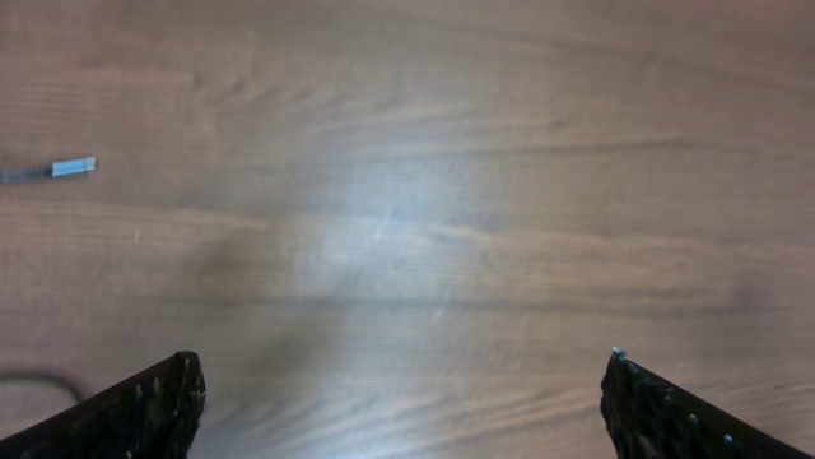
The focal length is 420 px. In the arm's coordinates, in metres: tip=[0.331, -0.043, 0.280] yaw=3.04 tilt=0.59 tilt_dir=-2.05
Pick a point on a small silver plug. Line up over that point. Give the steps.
Small silver plug: pixel (74, 166)
Going straight down, the gripper lands at: (331, 292)
Gap right in the picture ~ -0.210 m
Gap up in the picture ~ 0.102 m
Picture right, in the arm's axes = (cos(yaw), sin(yaw)) = (cos(3.04), sin(3.04)) = (-0.995, 0.101)
Picture up, in the arm's axes = (-sin(yaw), cos(yaw)) = (-0.101, -0.995)
Move = gap right * picture right + gap up * picture up = -0.210 * (-0.995, 0.101) + 0.102 * (-0.101, -0.995) = (0.199, -0.123) m
Goal = tip + move = (0.331, -0.043) + (0.199, -0.123) = (0.530, -0.166) m
Distance to move = sqrt(0.199**2 + (-0.123)**2) = 0.234 m
Lined up before the move (within 0.02 m)? 0.234 >= 0.02, so no
